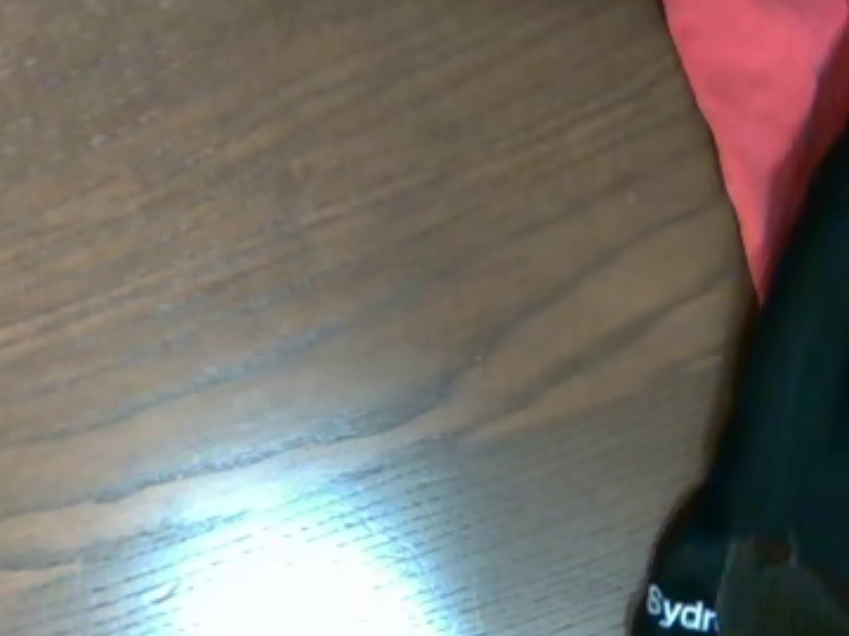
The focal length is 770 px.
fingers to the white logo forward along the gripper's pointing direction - 5 in
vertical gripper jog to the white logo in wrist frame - 5 in down
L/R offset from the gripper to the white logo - 5 in right
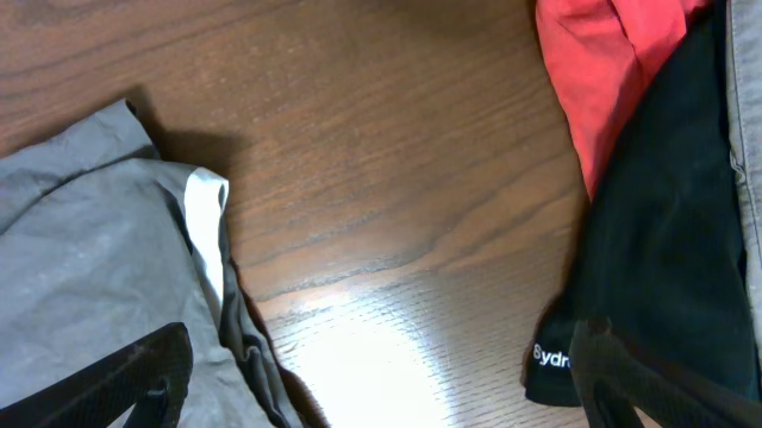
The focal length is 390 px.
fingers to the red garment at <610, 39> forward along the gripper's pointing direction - 7 in
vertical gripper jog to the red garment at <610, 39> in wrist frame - 3 in up
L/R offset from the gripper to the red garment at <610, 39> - 5 in right
